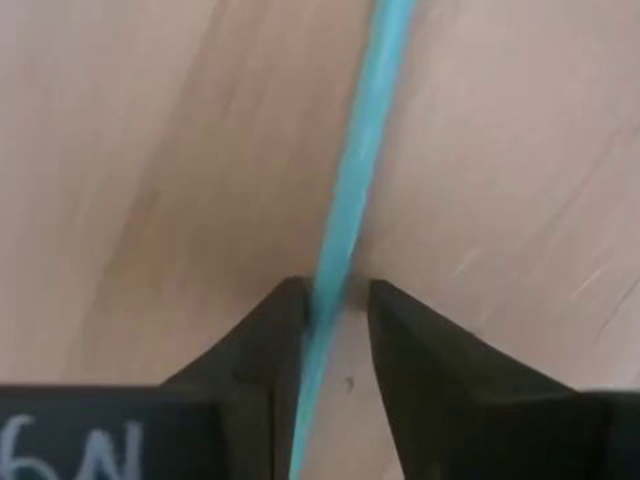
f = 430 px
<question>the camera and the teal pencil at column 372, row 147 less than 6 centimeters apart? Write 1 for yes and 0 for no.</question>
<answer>0</answer>
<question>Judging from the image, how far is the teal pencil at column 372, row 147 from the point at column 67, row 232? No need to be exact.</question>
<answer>7 centimeters</answer>
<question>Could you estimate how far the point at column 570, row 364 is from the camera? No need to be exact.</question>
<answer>12 centimeters</answer>
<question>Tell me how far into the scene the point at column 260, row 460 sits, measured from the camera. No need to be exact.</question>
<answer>6 centimeters</answer>
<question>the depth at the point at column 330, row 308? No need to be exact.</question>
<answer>10 centimeters</answer>
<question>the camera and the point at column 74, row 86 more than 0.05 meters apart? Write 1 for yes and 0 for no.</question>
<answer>1</answer>
